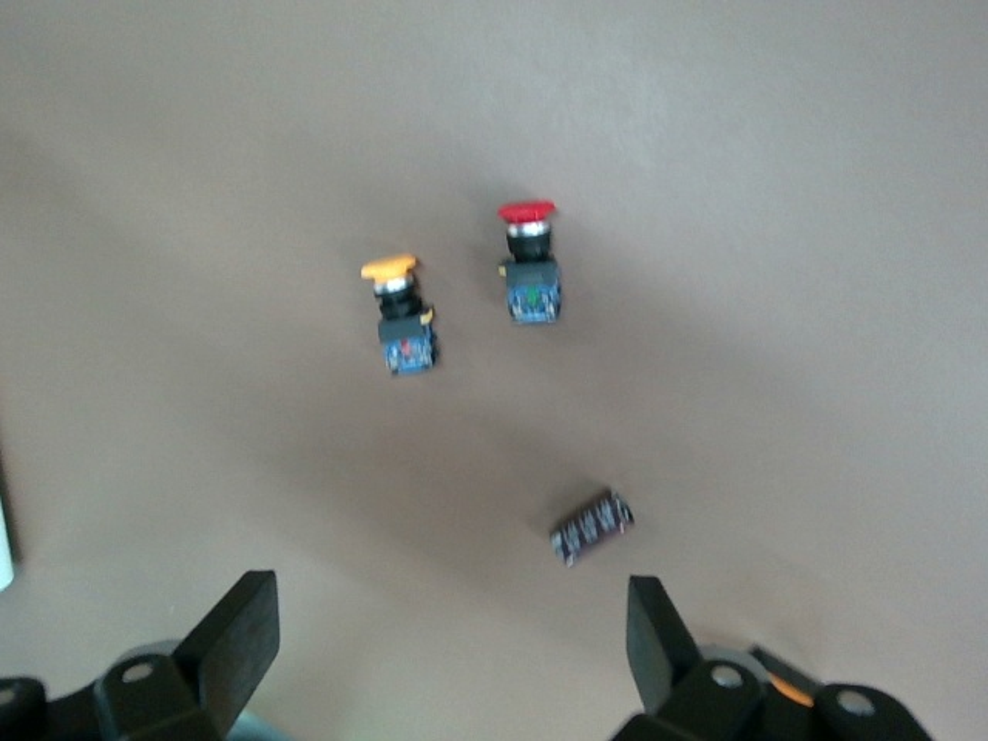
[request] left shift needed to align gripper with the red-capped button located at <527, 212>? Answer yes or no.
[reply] no
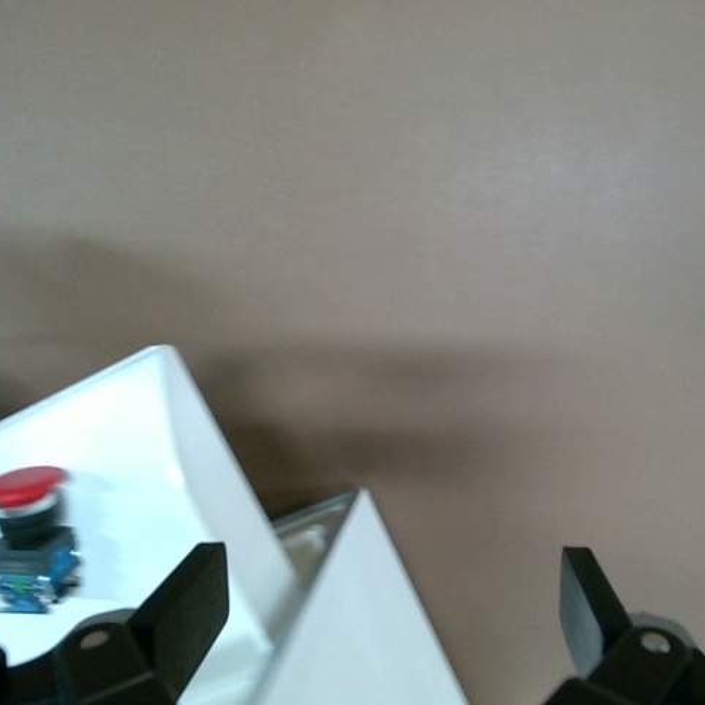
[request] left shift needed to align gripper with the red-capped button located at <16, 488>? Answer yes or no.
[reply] yes
